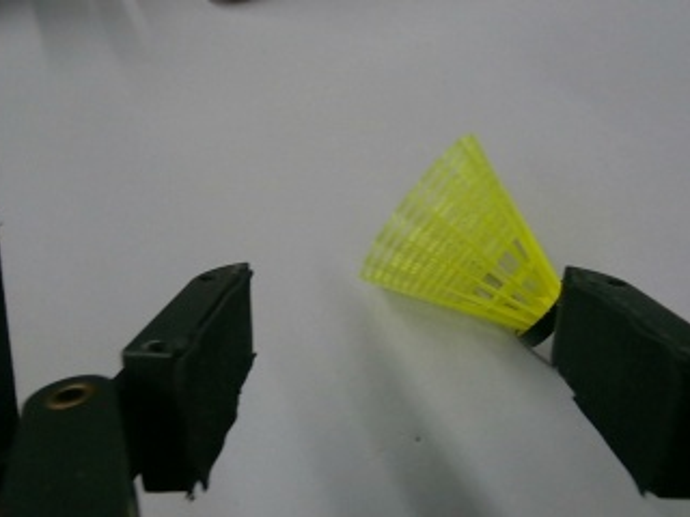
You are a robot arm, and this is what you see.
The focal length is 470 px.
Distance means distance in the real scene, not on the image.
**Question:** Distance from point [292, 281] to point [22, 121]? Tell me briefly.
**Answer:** Somewhere around 21.6 cm.

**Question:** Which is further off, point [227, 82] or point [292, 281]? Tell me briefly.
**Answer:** Point [227, 82], I'd say.

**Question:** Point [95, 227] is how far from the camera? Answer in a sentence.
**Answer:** The camera is 22.9 cm from point [95, 227].

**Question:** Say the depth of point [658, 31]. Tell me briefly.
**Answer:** 26.3 cm from the camera.

